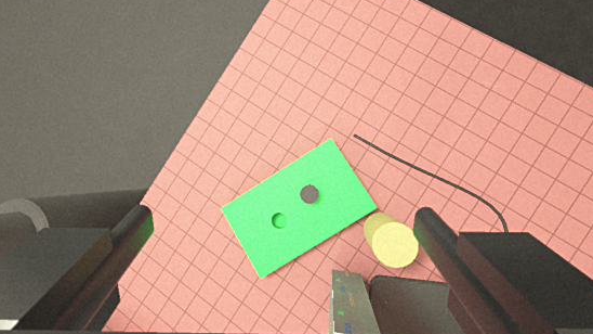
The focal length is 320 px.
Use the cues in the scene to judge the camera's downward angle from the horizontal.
84°
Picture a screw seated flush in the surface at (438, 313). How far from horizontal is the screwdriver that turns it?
90°
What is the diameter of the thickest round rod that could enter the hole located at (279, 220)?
1.7 centimetres
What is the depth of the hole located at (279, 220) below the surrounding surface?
1.2 centimetres
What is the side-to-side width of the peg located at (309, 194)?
1.9 centimetres
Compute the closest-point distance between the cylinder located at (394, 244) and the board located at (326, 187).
0.5 centimetres
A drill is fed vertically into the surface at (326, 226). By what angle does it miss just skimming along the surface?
90°
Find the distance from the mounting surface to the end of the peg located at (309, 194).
1.1 centimetres
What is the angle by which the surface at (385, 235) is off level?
0°
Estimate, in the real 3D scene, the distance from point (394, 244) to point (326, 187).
8.9 centimetres
